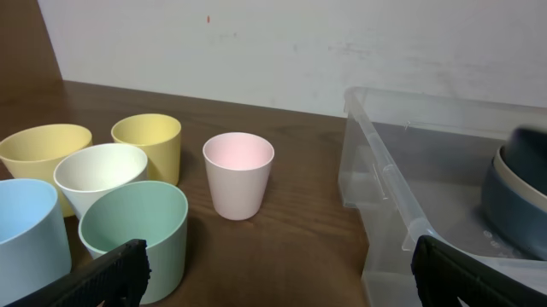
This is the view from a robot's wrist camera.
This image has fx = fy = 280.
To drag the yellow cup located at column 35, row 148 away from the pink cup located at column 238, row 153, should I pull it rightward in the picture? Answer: no
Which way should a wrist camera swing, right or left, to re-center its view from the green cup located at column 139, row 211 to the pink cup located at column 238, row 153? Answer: right
